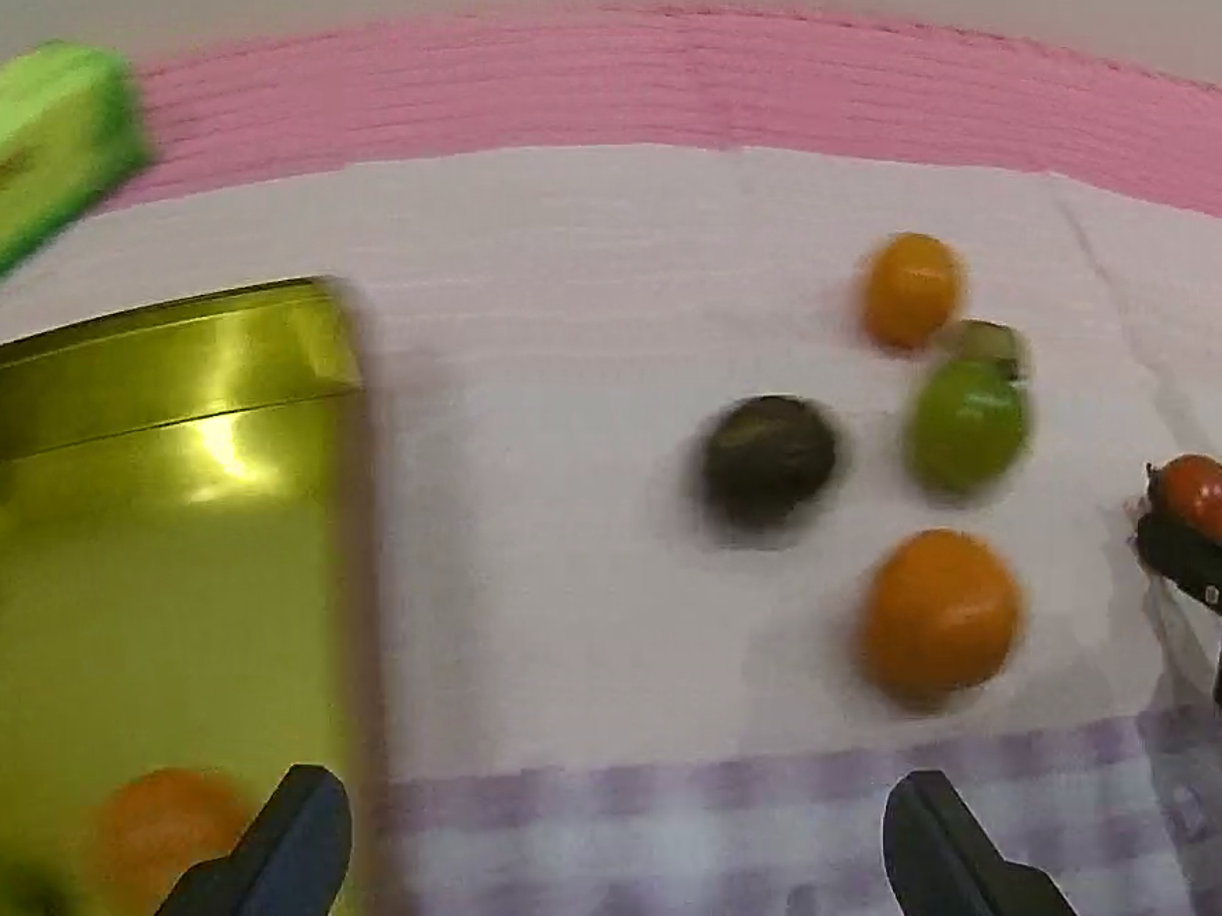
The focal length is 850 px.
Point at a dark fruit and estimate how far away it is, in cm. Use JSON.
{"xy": [773, 452], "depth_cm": 20.1}
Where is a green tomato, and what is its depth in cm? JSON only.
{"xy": [965, 420], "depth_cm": 21.0}
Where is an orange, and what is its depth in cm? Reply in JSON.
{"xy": [941, 619], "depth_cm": 17.7}
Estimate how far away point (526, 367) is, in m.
0.250
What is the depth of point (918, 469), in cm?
23.0
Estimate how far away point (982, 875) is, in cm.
8.6
